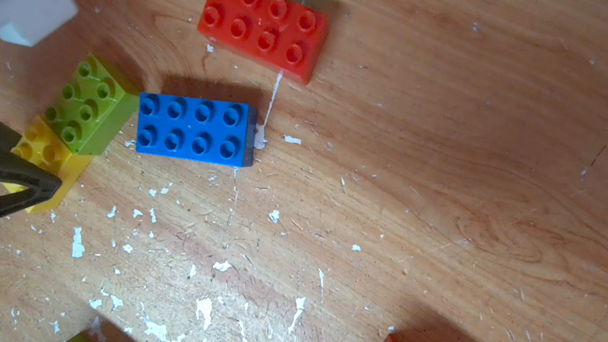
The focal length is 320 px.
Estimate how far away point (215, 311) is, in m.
0.206
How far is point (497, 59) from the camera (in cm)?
17.1
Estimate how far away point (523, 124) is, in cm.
17.0
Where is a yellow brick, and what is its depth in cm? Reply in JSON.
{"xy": [40, 147], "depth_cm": 19.7}
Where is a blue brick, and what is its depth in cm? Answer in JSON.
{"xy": [197, 129], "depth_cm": 18.1}
